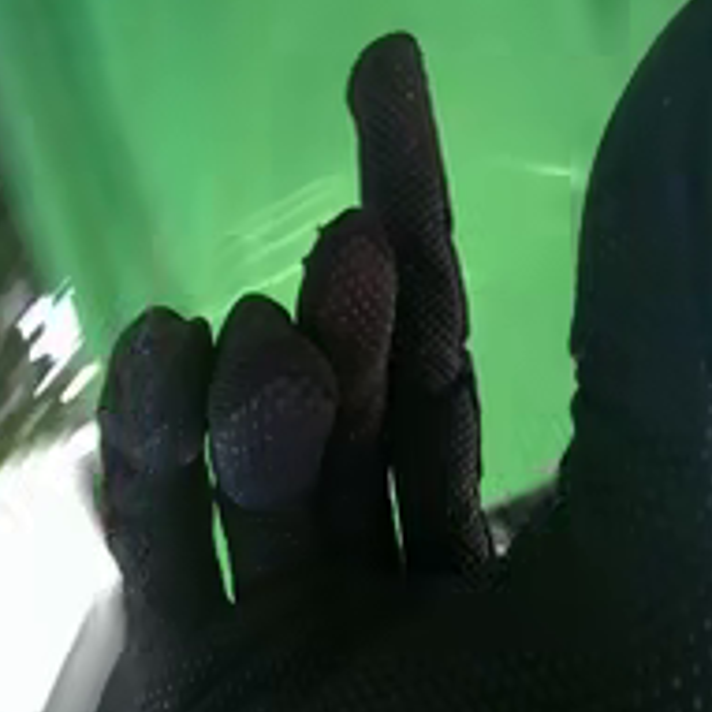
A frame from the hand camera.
**Which object, pixel column 65, row 639 or pixel column 98, row 344, has more distance to the camera?**
The farther one is pixel column 65, row 639.

**What's the extra depth of pixel column 1, row 698 beyond pixel column 490, row 158? Measure in inches.**
Roughly 55.8 in.

**What's the range from the camera to pixel column 557, row 139? Measure in inches.**
Estimated at 46.4 in.

**Guess how far pixel column 501, row 408 is from the lens. Measure in inches.**
Its depth is about 52.9 in.

**Calculate the distance from pixel column 1, row 698 to pixel column 65, row 639. Measure in inches.**
I'd say 20.4 in.

**How far from the camera would you say pixel column 57, row 68 is? Measure in inches.**
About 42.2 in from the camera.

